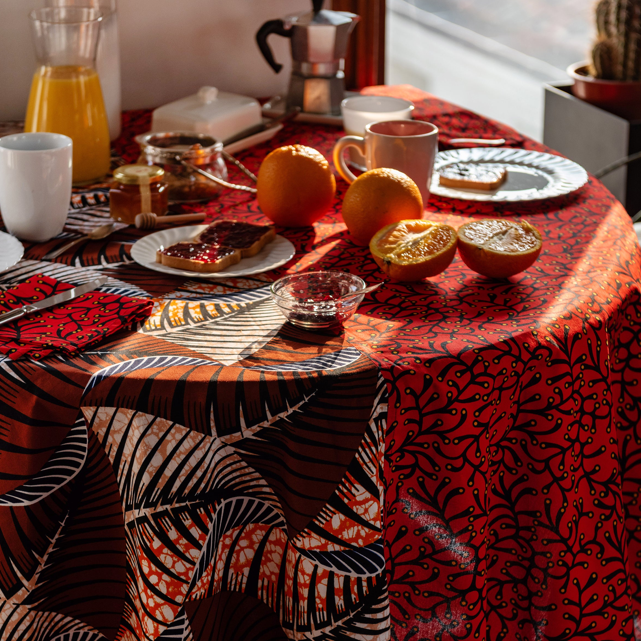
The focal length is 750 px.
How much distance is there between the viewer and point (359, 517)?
2.32 feet

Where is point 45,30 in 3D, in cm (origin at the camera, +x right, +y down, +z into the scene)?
(-45, -48, 124)

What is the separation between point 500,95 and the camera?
433 centimetres

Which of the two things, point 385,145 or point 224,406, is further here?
point 385,145

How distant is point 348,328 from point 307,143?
759mm

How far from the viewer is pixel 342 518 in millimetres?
704

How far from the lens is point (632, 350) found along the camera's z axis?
94 centimetres

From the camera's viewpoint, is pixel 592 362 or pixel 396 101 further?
pixel 396 101

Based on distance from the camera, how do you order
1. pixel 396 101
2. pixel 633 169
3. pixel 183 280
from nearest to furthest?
1. pixel 183 280
2. pixel 396 101
3. pixel 633 169

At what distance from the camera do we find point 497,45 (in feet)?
15.1

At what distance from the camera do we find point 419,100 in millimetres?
1718

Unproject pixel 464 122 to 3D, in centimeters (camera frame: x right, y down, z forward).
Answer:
(30, -41, 157)

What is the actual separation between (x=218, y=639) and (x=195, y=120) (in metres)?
0.94

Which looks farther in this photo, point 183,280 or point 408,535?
point 183,280

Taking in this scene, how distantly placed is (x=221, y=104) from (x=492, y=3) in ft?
11.1

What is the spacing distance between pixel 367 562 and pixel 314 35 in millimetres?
1175

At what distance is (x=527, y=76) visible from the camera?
14.2 feet

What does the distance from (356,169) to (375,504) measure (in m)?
0.77

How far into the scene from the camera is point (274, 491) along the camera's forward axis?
723mm

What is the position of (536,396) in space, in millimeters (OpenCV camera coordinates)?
(225, 80, 781)

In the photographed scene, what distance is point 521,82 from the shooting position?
14.2 feet

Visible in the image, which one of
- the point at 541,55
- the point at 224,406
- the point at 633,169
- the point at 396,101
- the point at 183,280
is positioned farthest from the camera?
the point at 541,55

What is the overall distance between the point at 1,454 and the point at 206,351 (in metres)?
0.22
